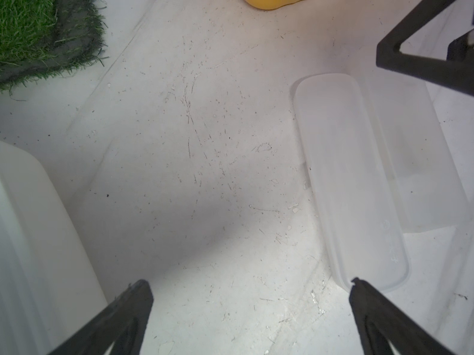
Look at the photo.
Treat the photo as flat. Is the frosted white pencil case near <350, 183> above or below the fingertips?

above

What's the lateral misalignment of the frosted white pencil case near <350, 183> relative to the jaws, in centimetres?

10.5 cm right

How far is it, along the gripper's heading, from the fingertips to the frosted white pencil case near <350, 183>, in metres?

0.134 m

